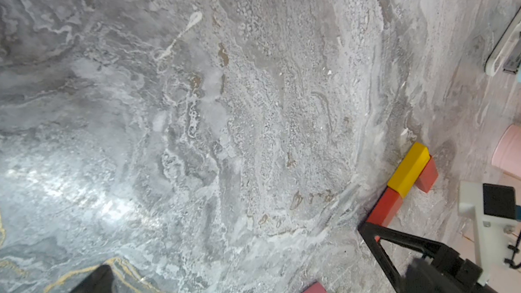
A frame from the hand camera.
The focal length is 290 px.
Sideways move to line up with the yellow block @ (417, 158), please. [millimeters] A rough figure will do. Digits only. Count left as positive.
-176

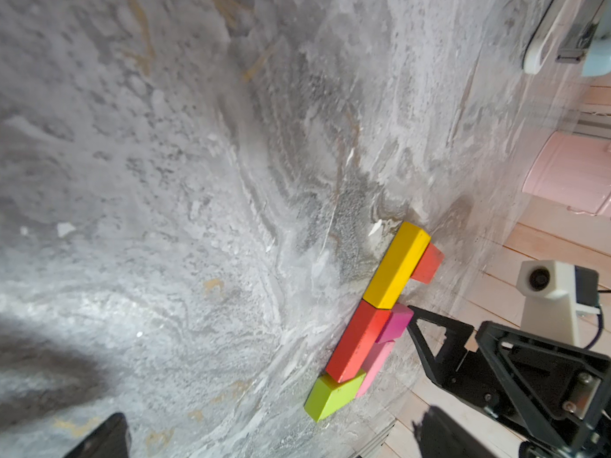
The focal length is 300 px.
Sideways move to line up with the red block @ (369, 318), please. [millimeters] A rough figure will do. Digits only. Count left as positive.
-67

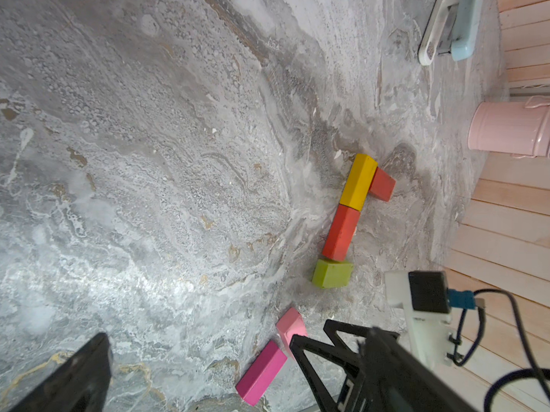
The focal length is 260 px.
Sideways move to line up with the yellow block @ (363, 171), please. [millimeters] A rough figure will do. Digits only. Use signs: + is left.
-143

